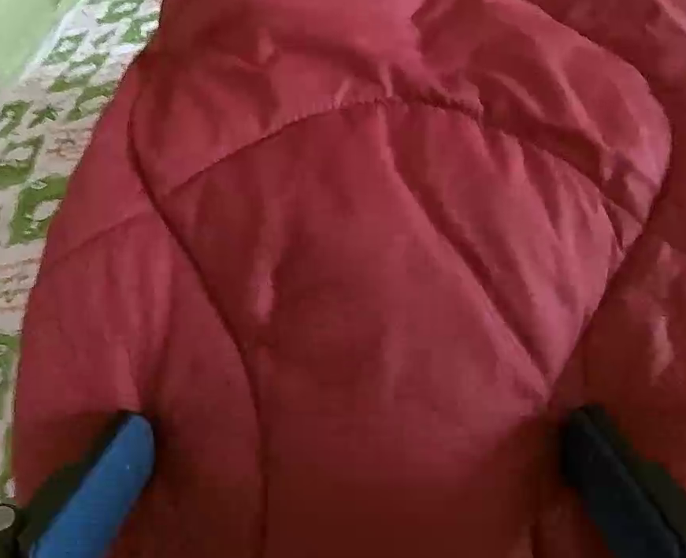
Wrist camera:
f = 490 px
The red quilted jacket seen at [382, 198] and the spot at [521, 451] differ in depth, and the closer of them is the spot at [521, 451].
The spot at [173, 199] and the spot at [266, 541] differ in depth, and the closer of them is the spot at [266, 541].
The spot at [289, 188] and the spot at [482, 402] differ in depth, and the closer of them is the spot at [482, 402].
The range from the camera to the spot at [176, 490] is 9.8 centimeters.
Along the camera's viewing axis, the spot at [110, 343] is 11.0 centimeters out.
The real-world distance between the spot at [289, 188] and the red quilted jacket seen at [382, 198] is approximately 2.3 centimeters.
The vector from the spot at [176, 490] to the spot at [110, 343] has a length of 3.9 centimeters.
